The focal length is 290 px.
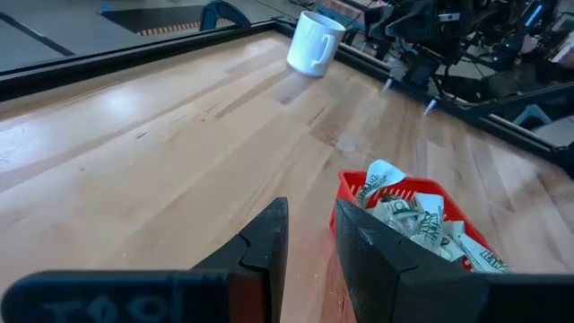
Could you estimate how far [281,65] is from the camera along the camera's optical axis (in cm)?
54.6

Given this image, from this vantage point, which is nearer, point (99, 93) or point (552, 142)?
point (99, 93)

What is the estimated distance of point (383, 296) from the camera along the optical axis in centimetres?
6.5

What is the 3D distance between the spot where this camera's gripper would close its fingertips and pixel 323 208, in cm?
18.1

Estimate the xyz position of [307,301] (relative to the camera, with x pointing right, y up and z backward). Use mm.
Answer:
(13, -99, -208)

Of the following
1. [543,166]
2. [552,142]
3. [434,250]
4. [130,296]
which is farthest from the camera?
[552,142]

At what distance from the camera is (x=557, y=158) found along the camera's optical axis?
2.087 feet

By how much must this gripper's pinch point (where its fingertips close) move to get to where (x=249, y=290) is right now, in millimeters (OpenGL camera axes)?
(-17, -2, 61)

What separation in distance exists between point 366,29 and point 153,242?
0.529m

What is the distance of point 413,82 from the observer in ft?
2.176

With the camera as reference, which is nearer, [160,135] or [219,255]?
[219,255]

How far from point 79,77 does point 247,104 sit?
193 millimetres

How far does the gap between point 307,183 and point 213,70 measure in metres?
0.248

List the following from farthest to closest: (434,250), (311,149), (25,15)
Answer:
(25,15), (311,149), (434,250)

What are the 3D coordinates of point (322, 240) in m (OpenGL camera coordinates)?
(0.029, -0.067, -0.257)

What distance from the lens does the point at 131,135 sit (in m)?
0.279

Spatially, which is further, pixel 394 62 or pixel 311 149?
pixel 394 62

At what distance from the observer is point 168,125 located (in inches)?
12.13

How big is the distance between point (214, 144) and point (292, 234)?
12.9 cm

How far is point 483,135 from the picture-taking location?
0.630 m

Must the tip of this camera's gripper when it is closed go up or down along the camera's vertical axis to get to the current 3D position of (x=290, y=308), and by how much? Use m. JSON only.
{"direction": "down", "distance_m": 0.081}

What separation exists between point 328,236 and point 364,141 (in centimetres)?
20.4

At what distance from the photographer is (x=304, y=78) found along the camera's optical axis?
53.5 centimetres

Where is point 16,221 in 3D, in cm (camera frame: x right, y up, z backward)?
(-17.7, -3.7, -18.6)

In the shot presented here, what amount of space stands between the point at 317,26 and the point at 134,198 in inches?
16.61

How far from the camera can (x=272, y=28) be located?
72.3 centimetres

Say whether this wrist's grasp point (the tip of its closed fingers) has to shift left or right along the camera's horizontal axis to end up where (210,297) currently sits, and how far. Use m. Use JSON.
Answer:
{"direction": "left", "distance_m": 0.019}
